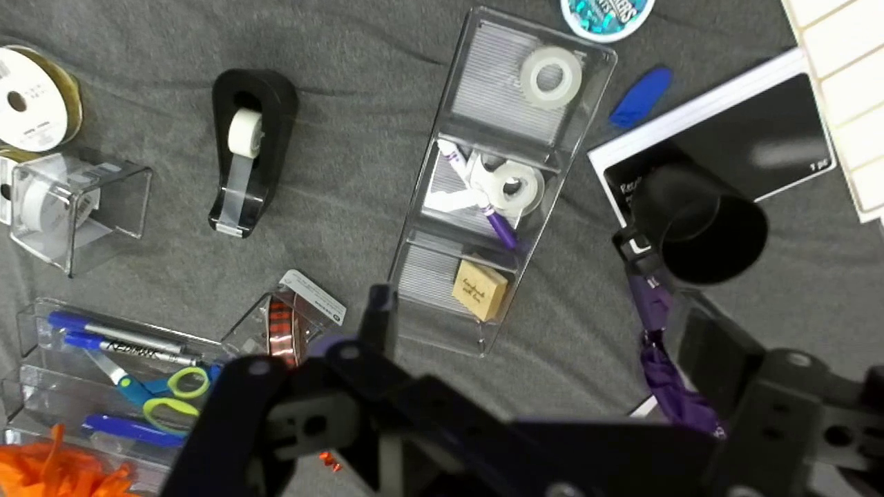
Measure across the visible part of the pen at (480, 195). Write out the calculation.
True span ~ 13.6 cm
Edge pixels: (442, 139), (515, 246)
Apparent span = sqrt((515 - 442)**2 + (246 - 139)**2) = 130 px
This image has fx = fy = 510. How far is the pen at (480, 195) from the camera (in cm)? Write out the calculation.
Distance = focal length * true span / apparent span = 510 * 13.6 / 130 = 53.4 cm
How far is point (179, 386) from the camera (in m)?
0.623
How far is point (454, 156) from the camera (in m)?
0.499
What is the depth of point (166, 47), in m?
0.479
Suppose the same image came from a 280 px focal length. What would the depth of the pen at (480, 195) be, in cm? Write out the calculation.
Distance = focal length * true span / apparent span = 280 * 13.6 / 130 = 29.3 cm
